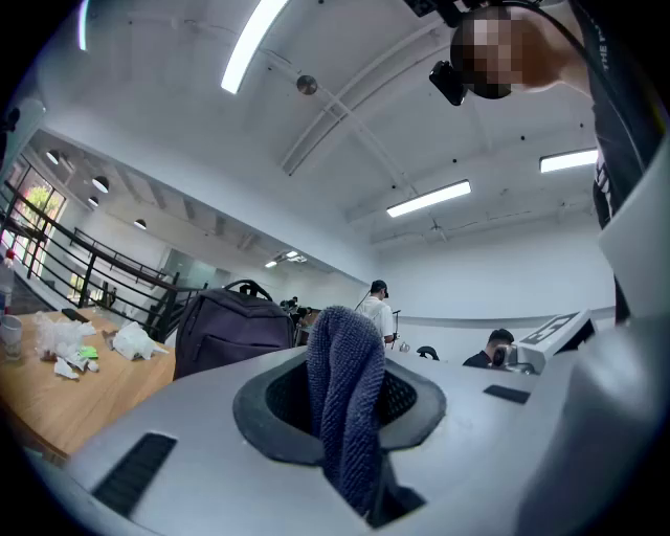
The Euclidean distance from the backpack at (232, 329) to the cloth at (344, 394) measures 0.41 metres.
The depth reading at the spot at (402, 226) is 3.32 metres.
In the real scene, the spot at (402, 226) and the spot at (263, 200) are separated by 2.84 metres, point to point.
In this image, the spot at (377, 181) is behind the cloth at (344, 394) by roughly 2.48 metres.
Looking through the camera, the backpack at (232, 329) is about 0.35 metres away.
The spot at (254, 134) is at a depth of 2.00 metres.
